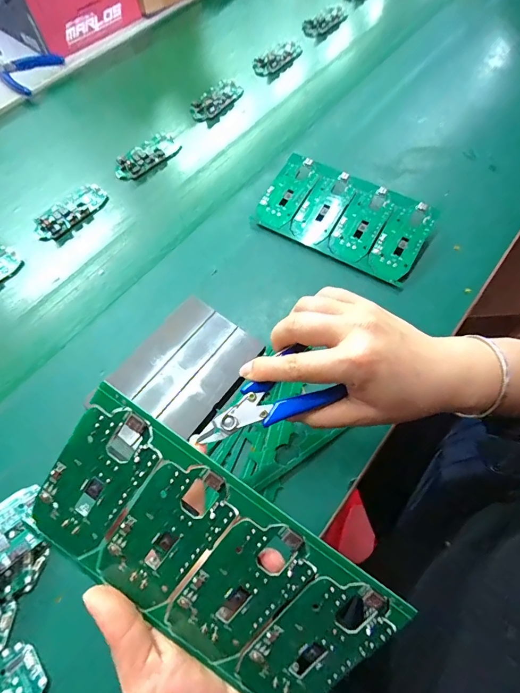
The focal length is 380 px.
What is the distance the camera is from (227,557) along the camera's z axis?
0.650ft

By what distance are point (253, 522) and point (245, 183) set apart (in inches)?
16.84

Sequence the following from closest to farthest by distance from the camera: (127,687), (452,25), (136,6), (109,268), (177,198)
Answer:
(127,687)
(109,268)
(177,198)
(136,6)
(452,25)

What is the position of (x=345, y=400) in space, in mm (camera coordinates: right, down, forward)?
(58, 36, 257)

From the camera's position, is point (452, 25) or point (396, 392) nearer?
point (396, 392)

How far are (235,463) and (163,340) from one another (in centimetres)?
13.8

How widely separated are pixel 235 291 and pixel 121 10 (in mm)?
576

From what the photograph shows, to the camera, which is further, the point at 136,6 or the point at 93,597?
the point at 136,6

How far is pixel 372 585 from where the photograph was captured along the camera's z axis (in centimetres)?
18.5

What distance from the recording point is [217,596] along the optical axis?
8.07 inches

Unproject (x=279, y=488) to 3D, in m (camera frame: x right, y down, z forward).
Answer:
(0.017, 0.121, 0.323)

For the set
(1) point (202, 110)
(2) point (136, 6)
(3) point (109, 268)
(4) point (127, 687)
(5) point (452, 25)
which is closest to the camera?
(4) point (127, 687)

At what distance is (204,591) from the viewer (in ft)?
0.676

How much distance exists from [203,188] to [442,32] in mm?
633

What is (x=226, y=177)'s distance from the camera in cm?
49.2

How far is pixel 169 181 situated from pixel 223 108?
159 mm

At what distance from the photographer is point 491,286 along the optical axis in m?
1.105

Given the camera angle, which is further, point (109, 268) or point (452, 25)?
point (452, 25)

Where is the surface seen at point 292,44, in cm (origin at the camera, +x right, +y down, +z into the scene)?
(5.2, -49.1, 61.7)

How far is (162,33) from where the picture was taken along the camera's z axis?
2.270 ft

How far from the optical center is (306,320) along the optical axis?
0.801ft

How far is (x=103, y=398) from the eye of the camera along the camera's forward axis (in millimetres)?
195

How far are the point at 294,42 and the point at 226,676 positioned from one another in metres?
0.798
